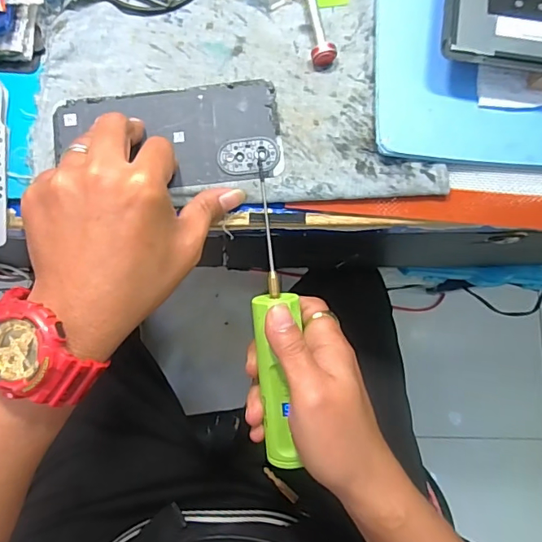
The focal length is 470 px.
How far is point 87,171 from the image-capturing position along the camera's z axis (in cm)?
24.4

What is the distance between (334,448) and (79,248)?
0.612ft

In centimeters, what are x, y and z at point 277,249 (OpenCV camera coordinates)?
(0.7, -3.1, 65.9)

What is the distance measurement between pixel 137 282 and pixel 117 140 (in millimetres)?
85

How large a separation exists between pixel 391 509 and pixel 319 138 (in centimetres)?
24.4

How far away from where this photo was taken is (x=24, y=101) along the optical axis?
317 millimetres

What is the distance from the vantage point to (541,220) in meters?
0.37

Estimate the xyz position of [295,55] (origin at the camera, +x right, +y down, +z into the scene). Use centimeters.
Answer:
(1.7, -15.7, 34.0)

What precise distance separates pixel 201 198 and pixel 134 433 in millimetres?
330

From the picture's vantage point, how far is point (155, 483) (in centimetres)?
51.1

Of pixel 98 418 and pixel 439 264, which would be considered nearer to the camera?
pixel 98 418

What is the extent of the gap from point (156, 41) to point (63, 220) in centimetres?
17.1

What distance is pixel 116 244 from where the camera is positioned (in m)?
0.25

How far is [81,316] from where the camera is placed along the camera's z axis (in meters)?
0.25

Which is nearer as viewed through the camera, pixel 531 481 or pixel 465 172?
pixel 465 172

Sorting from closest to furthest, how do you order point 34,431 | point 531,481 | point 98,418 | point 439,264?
point 34,431 → point 98,418 → point 439,264 → point 531,481

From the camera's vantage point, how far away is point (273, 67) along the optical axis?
0.34 m

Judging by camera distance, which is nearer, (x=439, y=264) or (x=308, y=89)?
(x=308, y=89)

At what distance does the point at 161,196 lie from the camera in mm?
256

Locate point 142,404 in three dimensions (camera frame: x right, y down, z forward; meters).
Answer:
(-0.152, 0.156, 0.543)

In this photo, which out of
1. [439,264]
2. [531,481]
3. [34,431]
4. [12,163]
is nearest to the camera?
[34,431]

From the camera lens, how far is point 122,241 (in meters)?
0.25

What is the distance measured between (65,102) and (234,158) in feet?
0.43
